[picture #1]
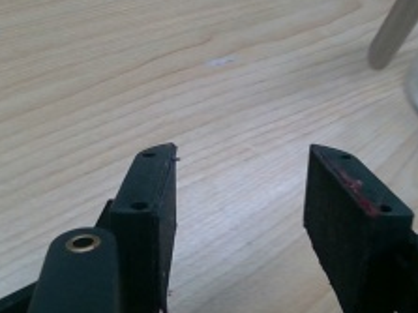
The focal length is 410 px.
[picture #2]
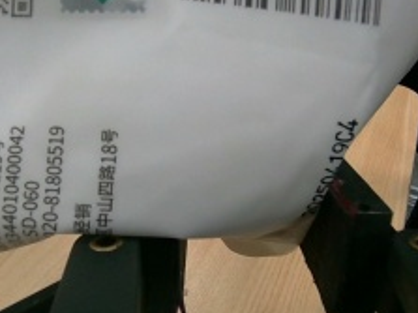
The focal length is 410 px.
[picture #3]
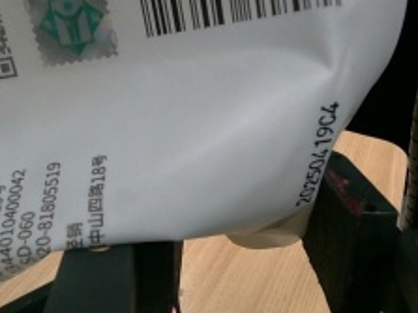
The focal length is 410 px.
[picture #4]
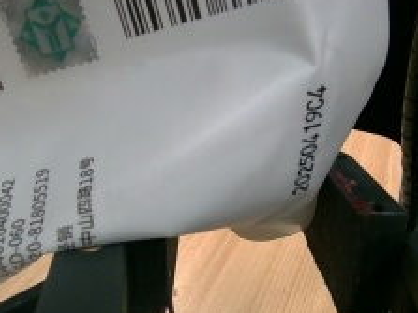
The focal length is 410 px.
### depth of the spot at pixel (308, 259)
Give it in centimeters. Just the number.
25.1

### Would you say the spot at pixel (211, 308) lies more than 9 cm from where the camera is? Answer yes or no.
yes

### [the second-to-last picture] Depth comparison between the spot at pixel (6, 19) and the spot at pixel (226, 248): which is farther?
spot at pixel (226, 248)

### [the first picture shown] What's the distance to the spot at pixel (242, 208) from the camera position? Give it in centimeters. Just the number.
15.3

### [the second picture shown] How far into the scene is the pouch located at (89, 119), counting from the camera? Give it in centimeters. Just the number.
6.2

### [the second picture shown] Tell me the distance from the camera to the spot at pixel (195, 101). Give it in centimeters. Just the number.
6.3

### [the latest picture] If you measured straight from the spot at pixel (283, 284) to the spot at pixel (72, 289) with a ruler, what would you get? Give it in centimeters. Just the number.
19.4

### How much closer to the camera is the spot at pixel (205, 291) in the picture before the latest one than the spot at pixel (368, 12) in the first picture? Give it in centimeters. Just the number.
5.2

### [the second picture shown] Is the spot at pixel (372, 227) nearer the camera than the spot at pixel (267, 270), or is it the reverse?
spot at pixel (372, 227)

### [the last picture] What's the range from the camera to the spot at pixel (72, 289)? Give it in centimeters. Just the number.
6.0

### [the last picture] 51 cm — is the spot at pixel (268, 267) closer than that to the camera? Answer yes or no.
yes

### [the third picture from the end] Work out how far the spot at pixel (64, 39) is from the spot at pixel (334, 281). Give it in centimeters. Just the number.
6.4

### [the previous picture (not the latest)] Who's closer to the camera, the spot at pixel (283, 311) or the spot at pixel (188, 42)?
spot at pixel (188, 42)

